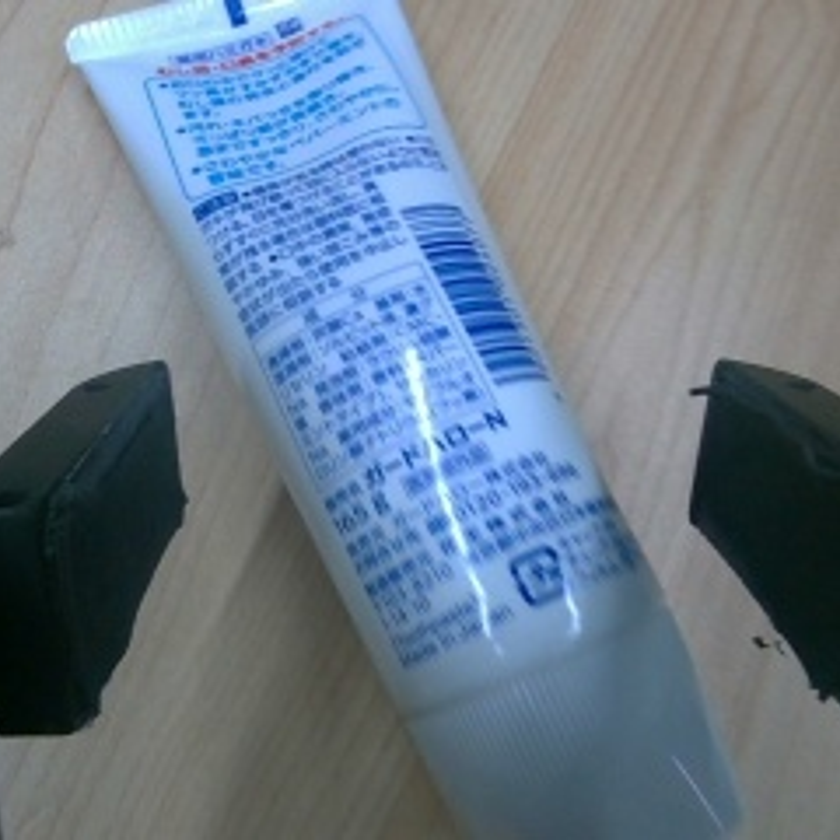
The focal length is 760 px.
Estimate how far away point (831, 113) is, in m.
0.15
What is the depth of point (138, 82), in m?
0.14
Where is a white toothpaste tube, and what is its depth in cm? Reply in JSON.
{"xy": [267, 99], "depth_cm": 13.1}
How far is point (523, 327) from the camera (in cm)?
10.8
